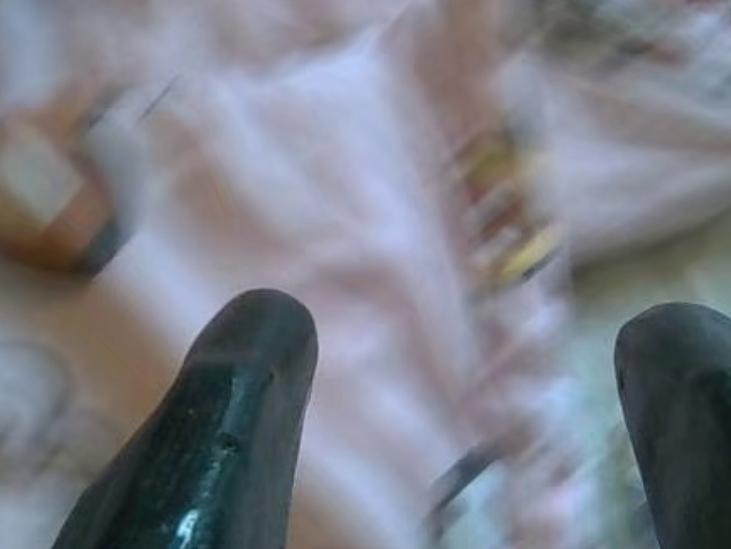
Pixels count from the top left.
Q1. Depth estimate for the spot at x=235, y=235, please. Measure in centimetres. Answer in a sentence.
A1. The spot at x=235, y=235 sits about 27.4 cm away.

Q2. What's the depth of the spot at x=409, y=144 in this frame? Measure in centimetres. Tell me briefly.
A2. Roughly 31.3 cm from the viewpoint.

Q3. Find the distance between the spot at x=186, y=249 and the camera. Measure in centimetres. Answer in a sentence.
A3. It's about 26.8 cm away.

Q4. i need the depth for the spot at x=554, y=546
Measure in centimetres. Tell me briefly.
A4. About 28.1 cm from the camera.

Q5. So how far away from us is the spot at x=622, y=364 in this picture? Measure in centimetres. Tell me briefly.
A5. Looks like 10.0 cm.

